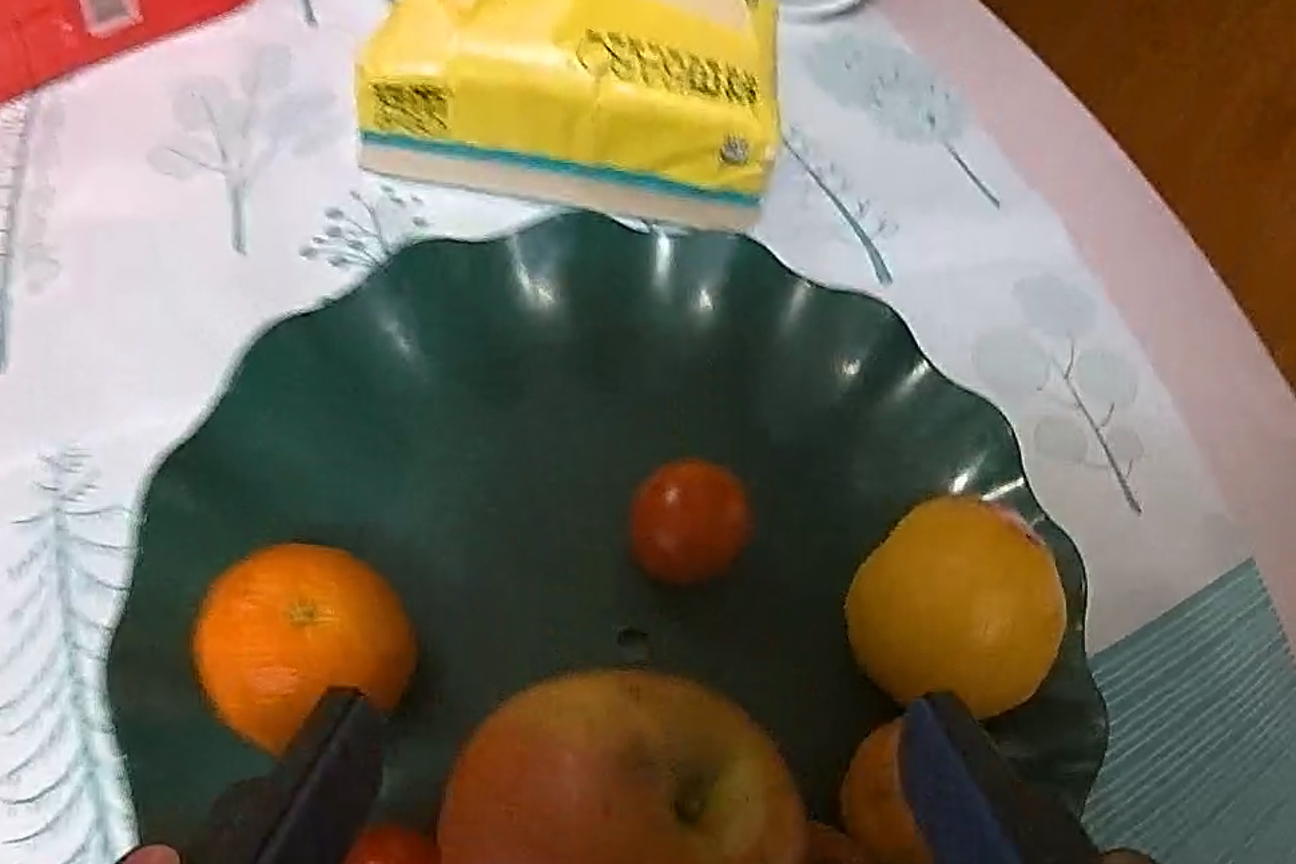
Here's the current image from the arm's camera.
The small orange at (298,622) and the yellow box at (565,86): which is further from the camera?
yellow box
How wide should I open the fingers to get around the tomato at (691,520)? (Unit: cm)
2.8
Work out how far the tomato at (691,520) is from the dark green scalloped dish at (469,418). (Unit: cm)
6.7
